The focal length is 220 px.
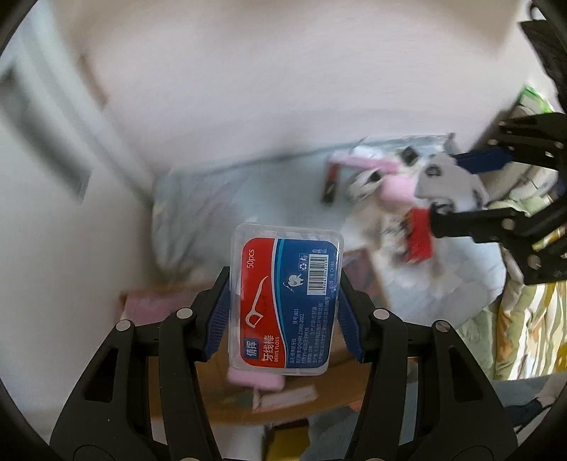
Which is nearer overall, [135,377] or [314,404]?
[135,377]

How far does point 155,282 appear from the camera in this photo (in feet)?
1.012

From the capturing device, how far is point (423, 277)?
318mm

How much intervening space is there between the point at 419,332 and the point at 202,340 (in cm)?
8.3

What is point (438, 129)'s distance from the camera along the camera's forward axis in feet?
1.277

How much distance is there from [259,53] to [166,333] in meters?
0.291

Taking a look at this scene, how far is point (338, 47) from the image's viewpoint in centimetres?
20.2

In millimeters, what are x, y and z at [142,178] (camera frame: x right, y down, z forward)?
(-253, -89, 326)

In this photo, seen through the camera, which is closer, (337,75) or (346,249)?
(337,75)

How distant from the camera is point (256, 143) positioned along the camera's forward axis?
357 millimetres

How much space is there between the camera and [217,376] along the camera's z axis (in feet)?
0.844

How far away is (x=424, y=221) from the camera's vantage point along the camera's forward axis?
12.10 inches

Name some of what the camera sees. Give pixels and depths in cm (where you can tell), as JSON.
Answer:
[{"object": "bin", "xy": [336, 387], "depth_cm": 22.4}, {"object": "cloth", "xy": [446, 177]}, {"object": "clear dental floss box", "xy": [283, 301]}]

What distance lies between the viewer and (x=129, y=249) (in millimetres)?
288

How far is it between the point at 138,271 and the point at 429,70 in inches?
23.80

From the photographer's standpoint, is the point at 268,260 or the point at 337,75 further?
the point at 337,75

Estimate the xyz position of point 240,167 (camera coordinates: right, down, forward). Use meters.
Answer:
(-0.081, -0.116, 0.400)
